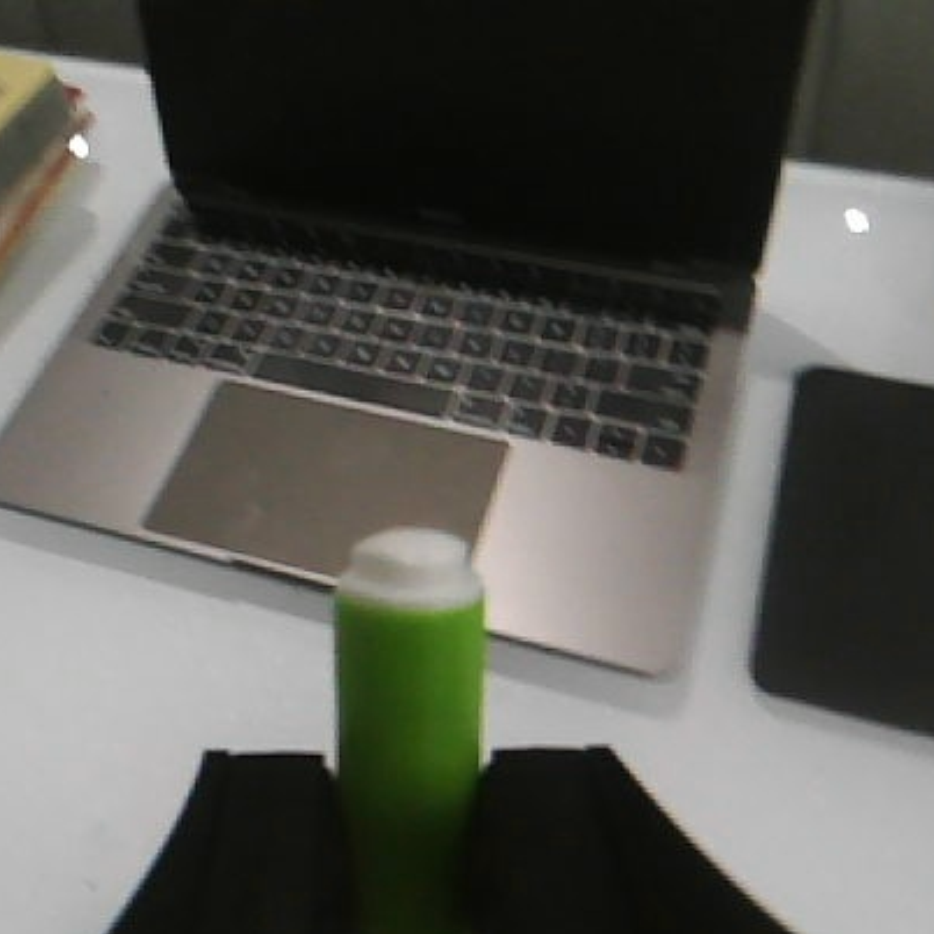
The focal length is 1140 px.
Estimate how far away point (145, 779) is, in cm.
41.6
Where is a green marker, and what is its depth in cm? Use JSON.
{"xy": [410, 598], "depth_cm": 10.5}
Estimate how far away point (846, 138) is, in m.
0.711
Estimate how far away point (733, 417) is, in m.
0.494
